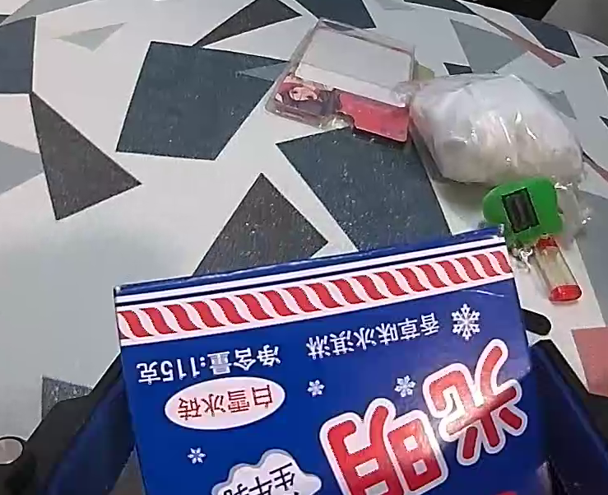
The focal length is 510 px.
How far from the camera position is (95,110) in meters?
0.317

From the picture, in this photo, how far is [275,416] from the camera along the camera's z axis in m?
0.089

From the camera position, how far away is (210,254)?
259mm

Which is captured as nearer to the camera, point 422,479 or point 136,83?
point 422,479

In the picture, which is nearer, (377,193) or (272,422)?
(272,422)

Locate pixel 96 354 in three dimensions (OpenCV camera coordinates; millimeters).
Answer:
(-93, 49, 210)

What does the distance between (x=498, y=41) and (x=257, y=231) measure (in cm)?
43.7

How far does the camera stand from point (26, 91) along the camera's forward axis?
1.034 ft

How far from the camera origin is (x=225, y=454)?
86mm

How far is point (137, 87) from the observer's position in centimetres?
34.2

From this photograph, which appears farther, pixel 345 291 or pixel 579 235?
pixel 579 235

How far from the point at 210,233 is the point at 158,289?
17.7 cm

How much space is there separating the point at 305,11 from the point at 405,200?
277 mm

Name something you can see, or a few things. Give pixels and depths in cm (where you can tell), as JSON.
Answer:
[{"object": "white plastic-wrapped wad", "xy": [496, 137], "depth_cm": 29.4}, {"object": "clear card sleeve", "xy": [348, 80]}, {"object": "patterned table", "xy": [11, 170], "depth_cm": 26.6}, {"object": "blue ice-cream carton", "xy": [340, 450], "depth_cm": 9.0}, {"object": "green tag", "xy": [525, 212], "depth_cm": 28.2}]

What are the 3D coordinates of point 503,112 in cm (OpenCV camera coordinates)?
(12.9, -8.6, 30.1)

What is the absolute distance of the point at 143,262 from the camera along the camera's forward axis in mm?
248

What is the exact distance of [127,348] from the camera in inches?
3.50
